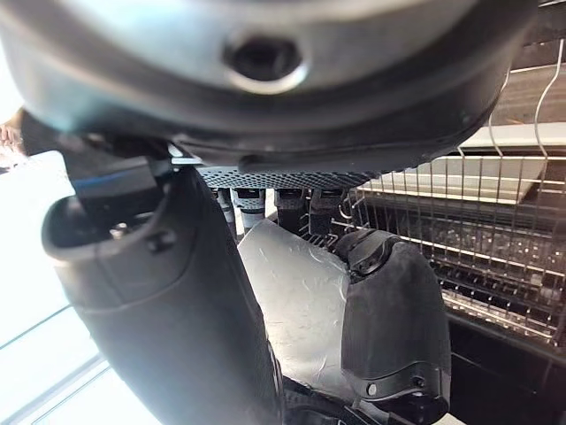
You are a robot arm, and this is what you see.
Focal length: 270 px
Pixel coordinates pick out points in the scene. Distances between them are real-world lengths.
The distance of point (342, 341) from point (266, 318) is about 3.8 centimeters.
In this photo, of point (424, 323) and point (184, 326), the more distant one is point (424, 323).
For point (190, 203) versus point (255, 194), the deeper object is point (255, 194).
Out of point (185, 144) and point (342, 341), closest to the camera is point (185, 144).
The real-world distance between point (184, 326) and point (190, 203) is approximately 2.9 centimeters.
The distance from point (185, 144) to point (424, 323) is 13.1 centimeters.
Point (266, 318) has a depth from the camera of 13.2 centimeters.
